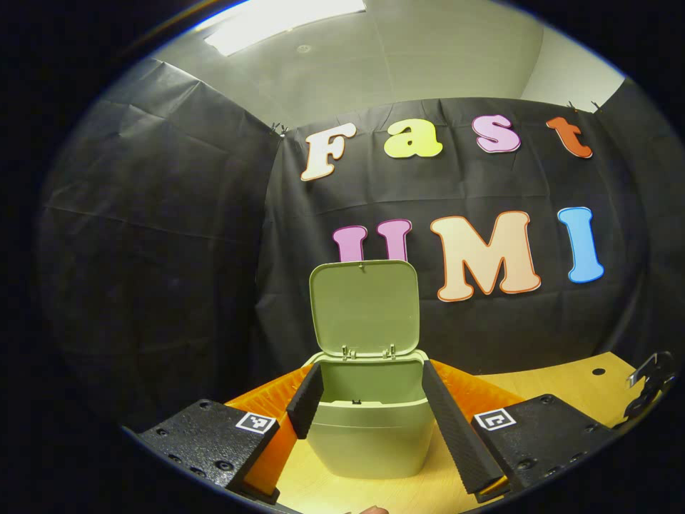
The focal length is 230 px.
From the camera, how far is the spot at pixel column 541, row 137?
Its depth is about 49.6 centimeters.

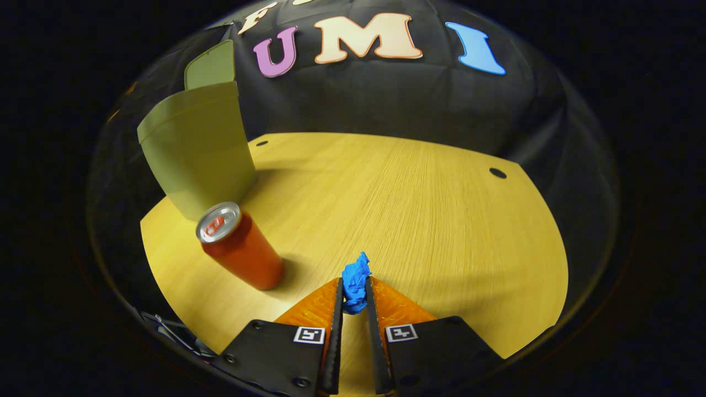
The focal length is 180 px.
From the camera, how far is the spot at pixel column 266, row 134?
Its depth is about 71.9 centimeters.

